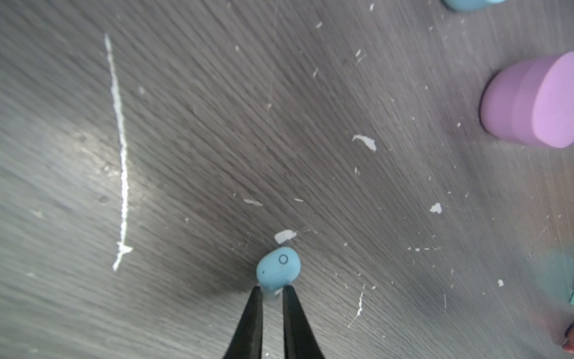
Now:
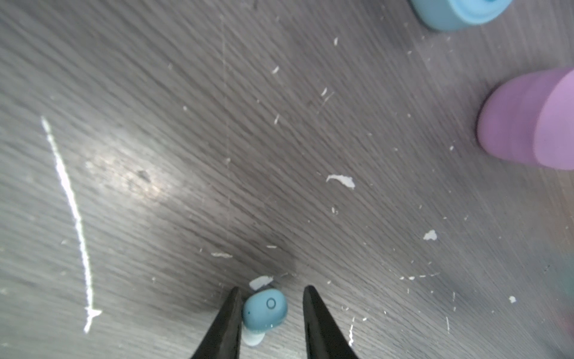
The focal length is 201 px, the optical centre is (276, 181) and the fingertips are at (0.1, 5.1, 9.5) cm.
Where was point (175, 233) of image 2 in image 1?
[213, 173]
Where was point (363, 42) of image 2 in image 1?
[394, 11]
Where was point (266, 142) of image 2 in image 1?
[304, 93]
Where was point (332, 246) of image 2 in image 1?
[351, 207]
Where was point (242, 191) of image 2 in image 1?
[278, 138]
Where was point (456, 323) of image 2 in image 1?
[452, 301]
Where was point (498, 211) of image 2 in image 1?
[493, 193]
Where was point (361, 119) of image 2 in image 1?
[387, 84]
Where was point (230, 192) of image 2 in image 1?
[267, 138]
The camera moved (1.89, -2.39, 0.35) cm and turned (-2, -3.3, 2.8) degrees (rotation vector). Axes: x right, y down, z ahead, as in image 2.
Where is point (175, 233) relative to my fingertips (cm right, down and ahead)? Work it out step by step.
In image 1: (213, 173)
Lens distortion: small
With the camera's turn undone = (213, 173) rotated by (2, 3.3, -2.8) degrees = (225, 169)
Shift in y = 169 - 233 = -64 px
Pixels from centre = 169 - 181 = -12 px
Depth = (focal length * move down - pixels from centre * move ahead) / shift = (201 * (-2.39) - (-12) * 0.35) / (-64) = (-480.39 - (-4.2)) / (-64) = -476.19 / (-64) = 7.4 cm
Right of the camera = (x - centre x) * depth / focal length = (175 - 276) * 7.4 / 201 = -3.7 cm
Down from the camera = (y - centre y) * depth / focal length = (233 - 181) * 7.4 / 201 = 1.9 cm
Offset = (right, down, depth) - fingertips = (-3.7, 1.9, 7.4) - (0.1, 5.1, 9.5) = (-3.8, -3.2, -2.1) cm
Between the fingers? no
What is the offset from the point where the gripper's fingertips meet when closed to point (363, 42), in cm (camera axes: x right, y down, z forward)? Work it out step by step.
In image 1: (394, 11)
Lens distortion: small
With the camera's turn undone = (394, 11) rotated by (2, 3.3, -2.8) degrees = (405, -14)
Shift in y = -14 - 42 = -56 px
Pixels from centre = -14 - 181 = -195 px
Depth = (focal length * move down - pixels from centre * move ahead) / shift = (201 * (-2.39) - (-195) * 0.35) / (-56) = (-480.39 - (-68.25)) / (-56) = -412.14 / (-56) = 7.4 cm
Right of the camera ~ 3.2 cm
Down from the camera ~ -4.8 cm
Offset = (right, down, depth) - fingertips = (3.2, -4.8, 7.4) - (0.1, 5.1, 9.5) = (3.1, -9.9, -2.1) cm
Between the fingers? no
